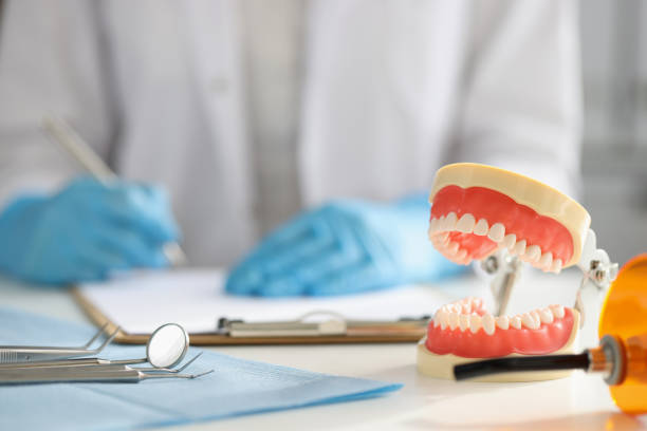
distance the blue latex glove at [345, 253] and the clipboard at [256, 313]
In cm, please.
12.4 centimetres
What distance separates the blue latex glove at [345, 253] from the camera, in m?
0.772 metres
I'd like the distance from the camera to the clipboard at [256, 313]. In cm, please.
66.7 centimetres
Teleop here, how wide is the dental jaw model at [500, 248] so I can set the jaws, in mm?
81 millimetres
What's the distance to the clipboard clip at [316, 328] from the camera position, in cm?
57.2 centimetres
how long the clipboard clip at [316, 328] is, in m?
0.109 metres
